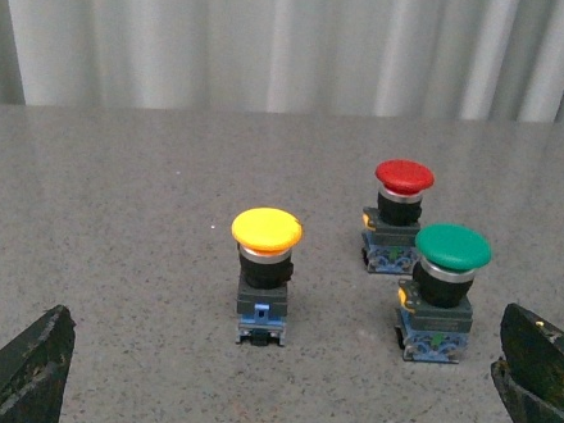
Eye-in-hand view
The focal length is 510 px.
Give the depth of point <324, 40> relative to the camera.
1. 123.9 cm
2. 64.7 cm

2

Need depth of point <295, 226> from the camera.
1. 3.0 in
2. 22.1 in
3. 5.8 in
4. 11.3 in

4

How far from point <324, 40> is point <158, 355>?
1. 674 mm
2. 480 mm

2

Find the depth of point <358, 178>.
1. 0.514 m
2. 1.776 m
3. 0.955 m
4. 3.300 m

1

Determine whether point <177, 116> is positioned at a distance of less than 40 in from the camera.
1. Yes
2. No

1

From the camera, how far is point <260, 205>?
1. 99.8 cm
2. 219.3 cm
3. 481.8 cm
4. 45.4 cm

4

